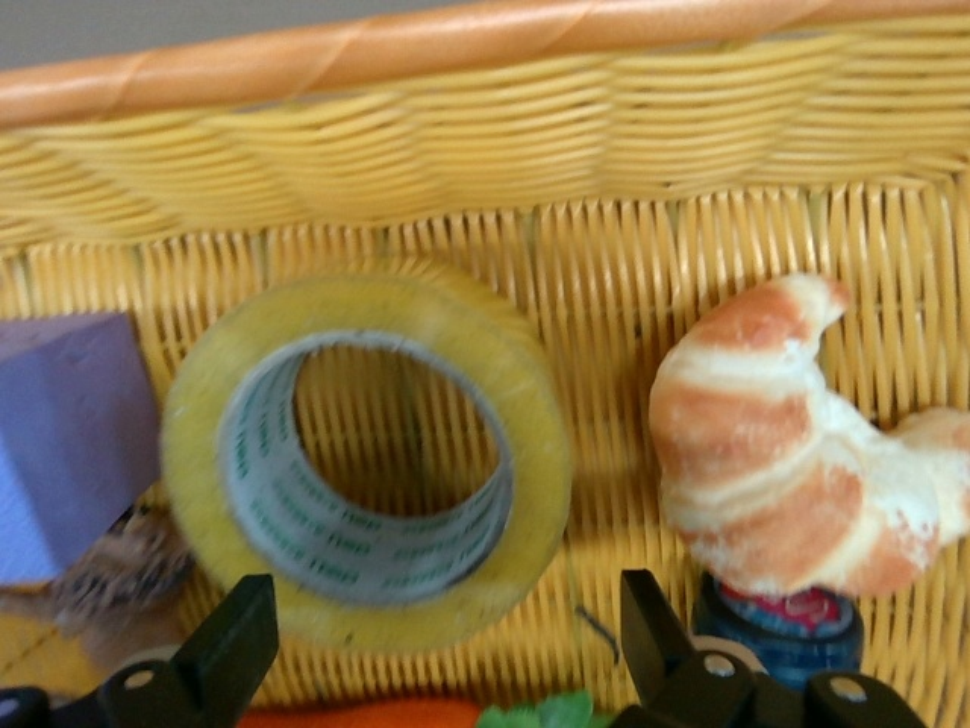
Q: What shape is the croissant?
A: A curved crescent.
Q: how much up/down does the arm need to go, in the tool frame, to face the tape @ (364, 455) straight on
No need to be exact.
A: Up: 2 cm
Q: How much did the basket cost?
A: Can't tell from the photo.
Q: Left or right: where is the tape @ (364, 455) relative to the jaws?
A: Left
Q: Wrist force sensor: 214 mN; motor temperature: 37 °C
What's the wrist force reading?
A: The wrist force sensor reads 214 mN.
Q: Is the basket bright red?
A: No, it's yellow.
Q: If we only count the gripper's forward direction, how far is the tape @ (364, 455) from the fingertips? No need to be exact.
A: Roughly 5 cm
